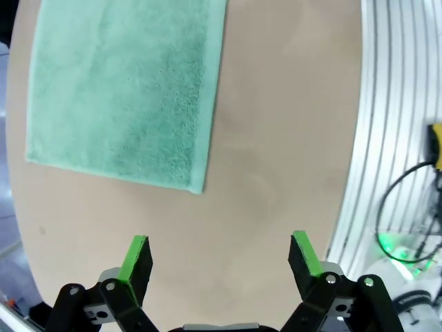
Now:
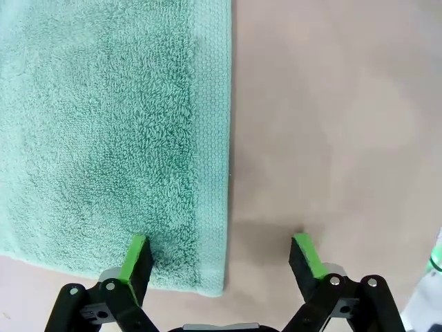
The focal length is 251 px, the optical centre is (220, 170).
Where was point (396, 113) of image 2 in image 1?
[297, 105]
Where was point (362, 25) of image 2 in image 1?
[281, 63]
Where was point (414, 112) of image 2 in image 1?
[309, 106]
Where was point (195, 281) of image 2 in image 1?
[188, 181]
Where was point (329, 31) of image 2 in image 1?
[263, 66]
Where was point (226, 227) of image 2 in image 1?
[208, 152]
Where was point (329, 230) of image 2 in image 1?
[259, 162]
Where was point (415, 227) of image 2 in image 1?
[317, 174]
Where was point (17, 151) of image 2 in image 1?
[108, 104]
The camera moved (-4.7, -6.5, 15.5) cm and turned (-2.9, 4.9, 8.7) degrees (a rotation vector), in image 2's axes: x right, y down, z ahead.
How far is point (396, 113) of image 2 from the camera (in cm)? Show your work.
Same point in image 1: (297, 105)
Lens distortion: too large to triangulate
Estimated depth: about 11.3 cm
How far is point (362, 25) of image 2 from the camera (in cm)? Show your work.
Same point in image 1: (281, 63)
Lens distortion: too large to triangulate
Estimated depth: about 10.0 cm
